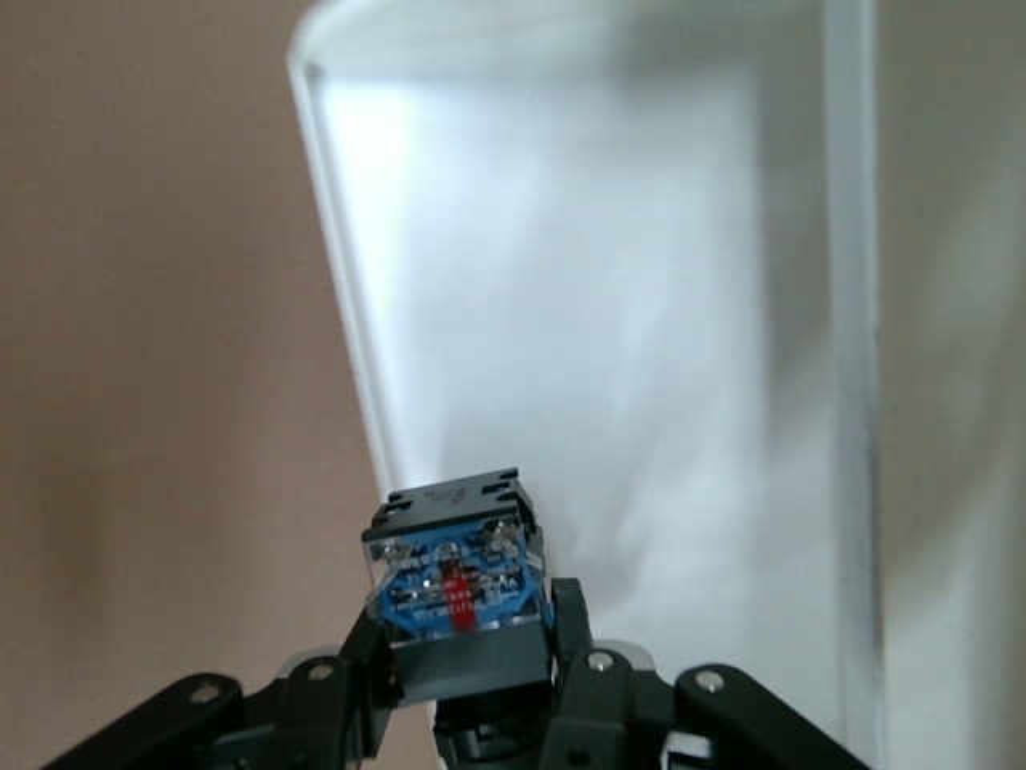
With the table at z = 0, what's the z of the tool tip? The drop is 17.9 centimeters.
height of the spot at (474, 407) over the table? Its height is 3.0 centimeters.
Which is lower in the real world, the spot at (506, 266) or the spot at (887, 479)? The spot at (506, 266) is lower.
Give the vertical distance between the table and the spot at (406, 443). It's 3.1 centimeters up.
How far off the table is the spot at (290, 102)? It's 0.0 centimeters up.
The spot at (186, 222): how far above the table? Its height is 0.0 centimeters.
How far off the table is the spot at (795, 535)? It's 4.5 centimeters up.
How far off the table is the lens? It's 32.5 centimeters up.
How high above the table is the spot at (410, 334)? Its height is 2.6 centimeters.
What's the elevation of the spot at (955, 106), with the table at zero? It's 7.3 centimeters up.
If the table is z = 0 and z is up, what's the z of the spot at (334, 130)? Its height is 2.2 centimeters.
